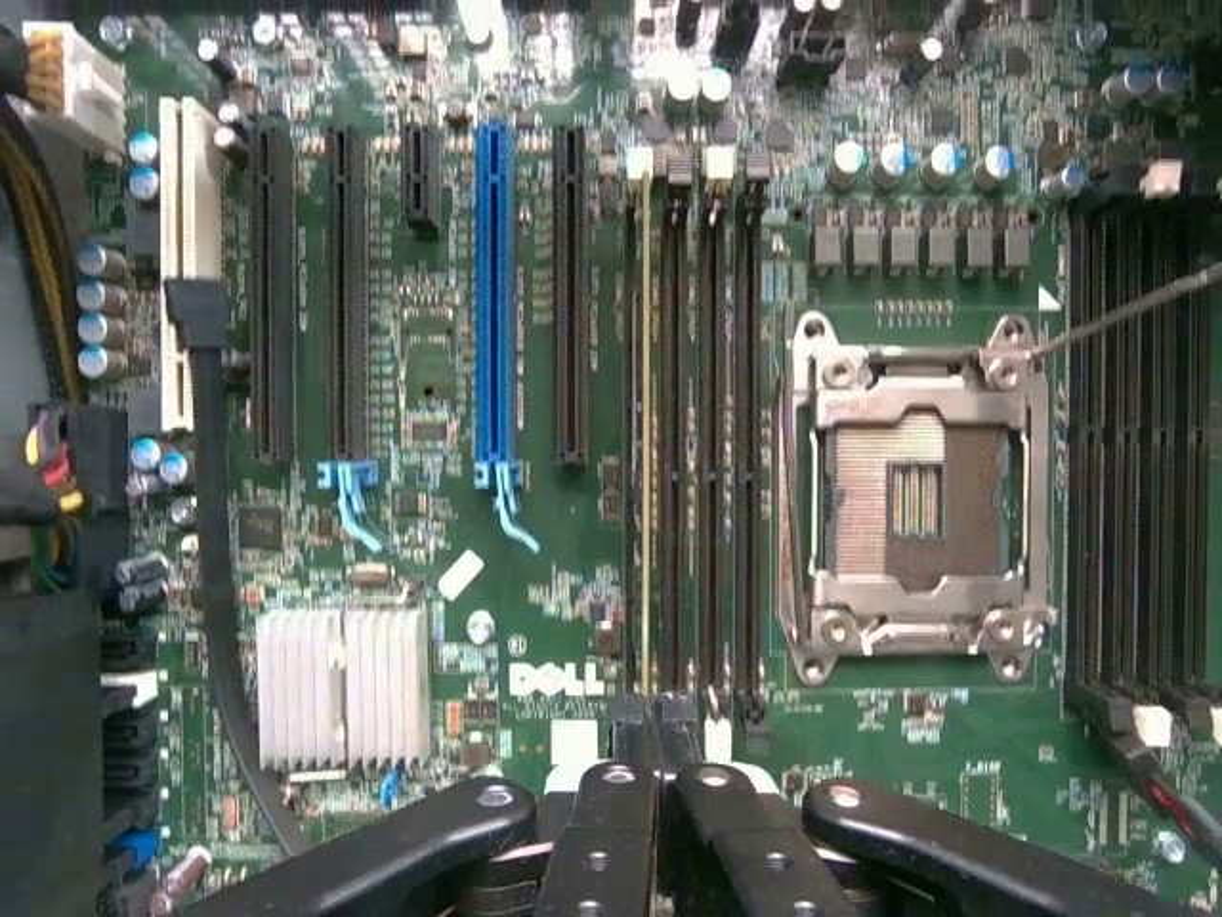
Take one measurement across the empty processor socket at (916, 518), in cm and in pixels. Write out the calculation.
Actual size ≈ 8.4 cm
Edge pixels: (916, 348), (916, 654)
Apparent size = 654 − 348 = 306 px
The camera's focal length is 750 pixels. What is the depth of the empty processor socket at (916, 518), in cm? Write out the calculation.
Distance from the camera = focal length × actual size / apparent size = 750 × 8.4 / 306 = 20.6 cm
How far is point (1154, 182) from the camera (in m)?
0.19
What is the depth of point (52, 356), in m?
0.20
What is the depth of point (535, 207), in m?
0.21
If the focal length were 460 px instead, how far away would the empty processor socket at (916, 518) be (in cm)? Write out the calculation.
Distance from the camera = focal length × actual size / apparent size = 460 × 8.4 / 306 = 12.6 cm
